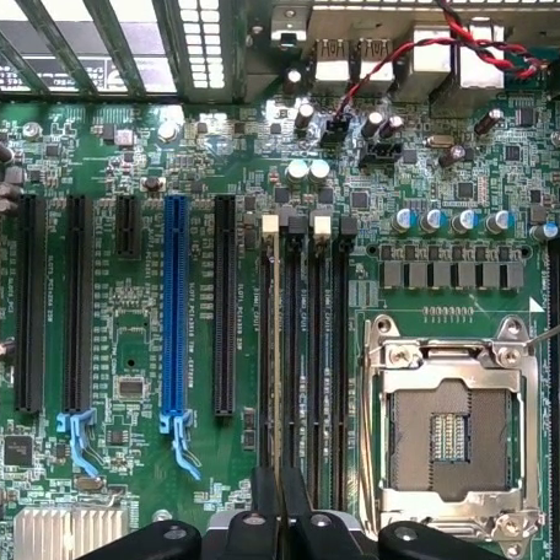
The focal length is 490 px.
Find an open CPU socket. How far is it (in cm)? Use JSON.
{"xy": [451, 424], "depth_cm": 20.3}
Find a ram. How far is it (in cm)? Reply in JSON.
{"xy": [276, 367], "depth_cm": 19.8}
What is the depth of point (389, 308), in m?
0.207
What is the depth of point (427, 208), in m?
0.209
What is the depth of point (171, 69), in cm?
18.2
